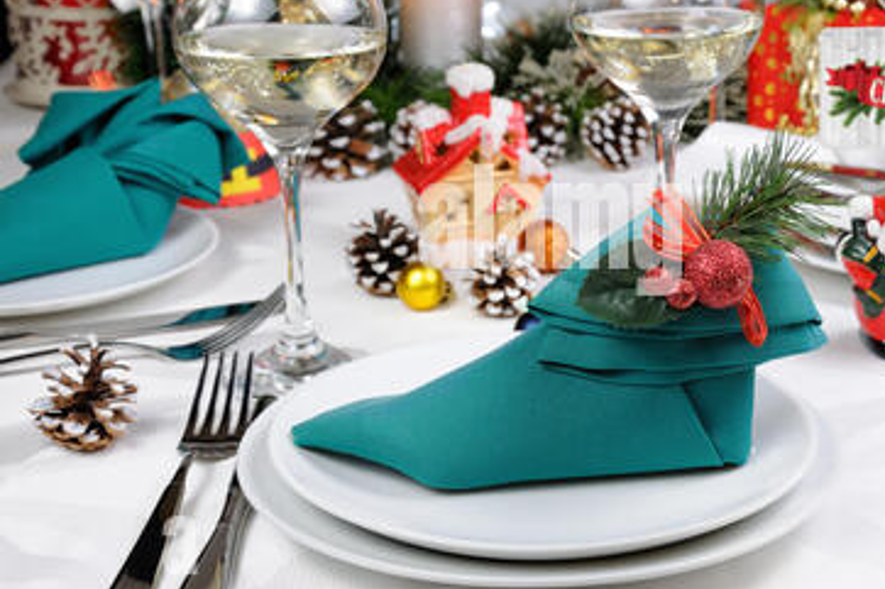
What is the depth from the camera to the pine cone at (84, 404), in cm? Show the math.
Opposite edges: (119, 360), (52, 441)
True size parallel to the image plane ≈ 6.0 cm
Size in the image = √((119 − 52)² + (441 − 360)²) = 105 px
Focal length ≈ 1230 px
Depth = focal length × true size ÷ size in the image = 1230 × 6.0 ÷ 105 = 70.3 cm
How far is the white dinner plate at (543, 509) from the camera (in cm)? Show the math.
Opposite edges: (275, 406), (795, 485)
True size parallel to the image plane ≈ 24.4 cm
Size in the image = √((795 − 275)² + (485 − 406)²) = 526 px
Depth = focal length × true size ÷ size in the image = 1230 × 24.4 ÷ 526 = 57.1 cm
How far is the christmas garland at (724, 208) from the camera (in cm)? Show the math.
Opposite edges: (578, 301), (824, 171)
True size parallel to the image plane ≈ 13.6 cm
Size in the image = √((824 − 578)² + (301 − 171)²) = 278 px
Depth = focal length × true size ÷ size in the image = 1230 × 13.6 ÷ 278 = 60.2 cm
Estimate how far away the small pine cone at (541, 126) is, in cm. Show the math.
Opposite edges: (537, 87), (556, 163)
True size parallel to the image plane ≈ 8.1 cm
Size in the image = √((556 − 537)² + (163 − 87)²) = 78 px
Depth = focal length × true size ÷ size in the image = 1230 × 8.1 ÷ 78 = 127.7 cm
